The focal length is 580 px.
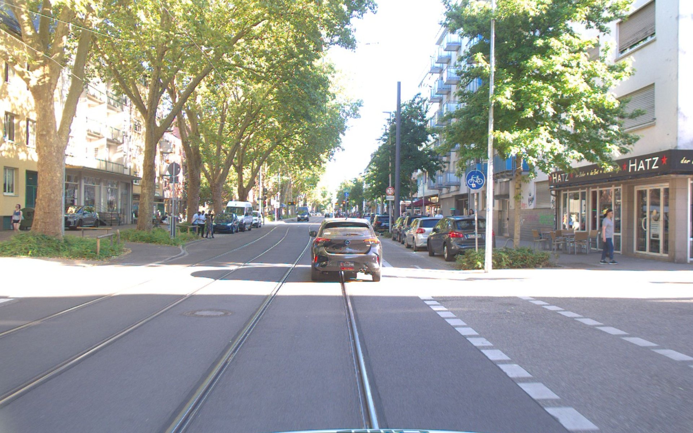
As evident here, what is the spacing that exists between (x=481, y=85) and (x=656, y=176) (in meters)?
6.80

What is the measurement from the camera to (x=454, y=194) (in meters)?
52.1

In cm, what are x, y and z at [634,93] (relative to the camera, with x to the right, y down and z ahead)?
(1031, -415, 2130)

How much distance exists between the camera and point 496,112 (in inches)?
684

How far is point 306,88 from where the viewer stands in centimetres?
3240

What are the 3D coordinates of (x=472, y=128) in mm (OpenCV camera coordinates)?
(3597, -2404, 17472)

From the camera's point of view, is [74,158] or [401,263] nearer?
[401,263]

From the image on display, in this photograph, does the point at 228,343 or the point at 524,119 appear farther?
the point at 524,119

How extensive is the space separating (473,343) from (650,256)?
15.5 m

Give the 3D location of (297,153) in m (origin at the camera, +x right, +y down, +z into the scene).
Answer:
(-7.18, -7.41, 75.90)

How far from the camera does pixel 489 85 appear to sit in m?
17.3

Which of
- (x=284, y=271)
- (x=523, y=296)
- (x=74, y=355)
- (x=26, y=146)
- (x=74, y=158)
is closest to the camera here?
(x=74, y=355)

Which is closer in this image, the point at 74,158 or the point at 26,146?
the point at 26,146

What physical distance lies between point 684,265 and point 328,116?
51.3m

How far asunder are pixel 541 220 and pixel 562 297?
66.4ft

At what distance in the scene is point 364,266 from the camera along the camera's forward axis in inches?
514

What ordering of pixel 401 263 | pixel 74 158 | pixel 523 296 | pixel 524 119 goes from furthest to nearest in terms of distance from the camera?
pixel 74 158
pixel 401 263
pixel 524 119
pixel 523 296

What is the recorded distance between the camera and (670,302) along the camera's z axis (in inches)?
410

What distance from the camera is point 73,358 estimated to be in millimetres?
6353

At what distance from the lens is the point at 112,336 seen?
7550 mm

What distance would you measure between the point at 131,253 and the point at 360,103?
161ft

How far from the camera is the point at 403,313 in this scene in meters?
9.33

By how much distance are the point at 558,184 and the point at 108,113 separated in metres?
45.6
